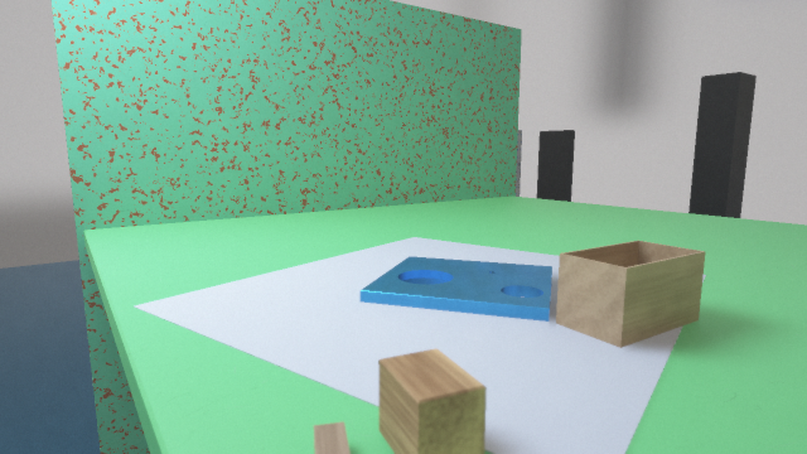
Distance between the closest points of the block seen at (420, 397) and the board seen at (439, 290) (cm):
16
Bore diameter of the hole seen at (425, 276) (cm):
5
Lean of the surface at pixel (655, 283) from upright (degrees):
0
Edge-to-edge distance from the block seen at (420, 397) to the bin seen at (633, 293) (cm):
15
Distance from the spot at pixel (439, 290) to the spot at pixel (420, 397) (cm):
23
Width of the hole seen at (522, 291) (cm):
4
